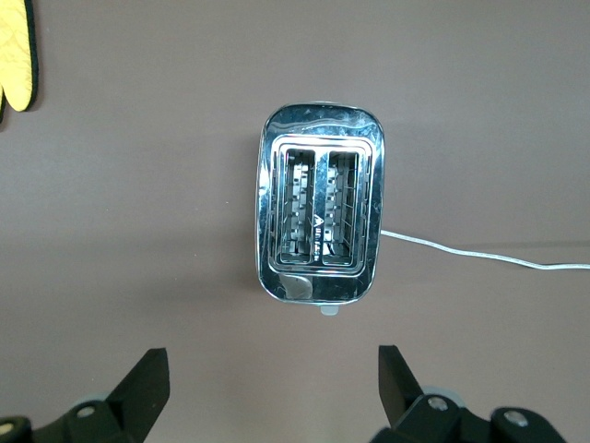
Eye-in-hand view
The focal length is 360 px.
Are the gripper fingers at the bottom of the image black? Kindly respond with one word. Yes
Sideways move to line up with the toaster at pixel 320,217, please. (in meters) Round it. Return JSON. Use signs: + is right. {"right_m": 0.04}
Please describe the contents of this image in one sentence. A shiny metallic two-slot toaster rests on a plain greyish-brown surface, with a yellow, dark-edged item in the upper-left corner and black gripper fingers at the bottom.
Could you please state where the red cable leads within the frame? The cable is white, leading to the right edge.
